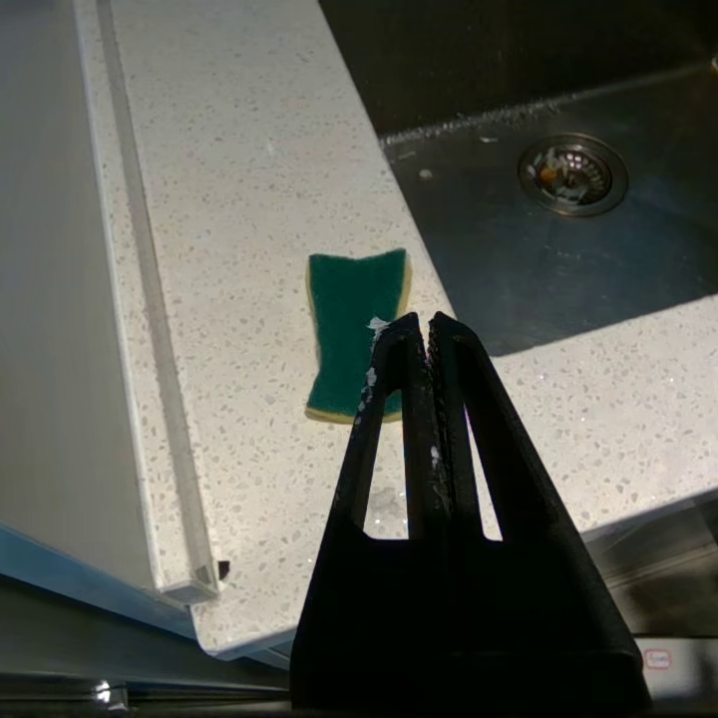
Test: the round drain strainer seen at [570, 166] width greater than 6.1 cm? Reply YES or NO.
YES
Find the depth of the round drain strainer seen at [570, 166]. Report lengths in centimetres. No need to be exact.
The camera is 69 cm from the round drain strainer seen at [570, 166].
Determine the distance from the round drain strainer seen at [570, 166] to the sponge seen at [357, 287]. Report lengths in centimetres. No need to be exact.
It's about 43 cm.
